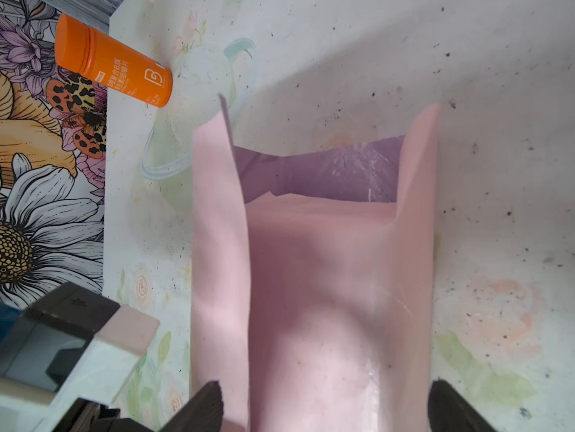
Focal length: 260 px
Prompt: The orange cylindrical bottle is how far from the camera?
A: 11 cm B: 30 cm C: 18 cm
Response: B

Prompt: What gripper opening do I need for the orange cylindrical bottle?
A: 5 cm B: 9 cm
Response: A

